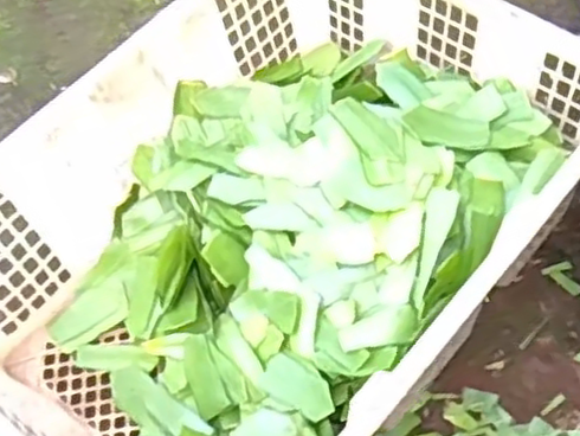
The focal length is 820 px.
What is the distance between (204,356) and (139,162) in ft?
0.587

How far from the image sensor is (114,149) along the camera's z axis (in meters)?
0.689

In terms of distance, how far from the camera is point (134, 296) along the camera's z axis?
2.317 feet

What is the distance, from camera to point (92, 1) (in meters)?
0.943

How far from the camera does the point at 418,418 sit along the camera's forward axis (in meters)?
0.633

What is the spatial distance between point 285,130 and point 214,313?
161 millimetres

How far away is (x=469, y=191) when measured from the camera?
1.969ft

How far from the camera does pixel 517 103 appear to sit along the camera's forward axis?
2.138 ft

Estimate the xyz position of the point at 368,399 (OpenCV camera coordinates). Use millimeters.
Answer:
(47, 108, 486)

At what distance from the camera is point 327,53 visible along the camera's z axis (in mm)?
814

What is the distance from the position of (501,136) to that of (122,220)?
32.5cm

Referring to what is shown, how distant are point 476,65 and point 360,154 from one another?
14.3cm

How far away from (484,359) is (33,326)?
0.379 metres

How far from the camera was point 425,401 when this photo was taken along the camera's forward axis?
25.24 inches

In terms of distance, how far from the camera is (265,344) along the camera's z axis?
2.022 ft

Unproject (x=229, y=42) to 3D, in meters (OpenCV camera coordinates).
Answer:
(-0.053, -0.156, 0.735)

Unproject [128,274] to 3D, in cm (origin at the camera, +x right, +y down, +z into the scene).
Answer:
(-13.7, 4.8, 72.0)

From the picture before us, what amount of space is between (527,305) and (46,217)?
39.7 centimetres
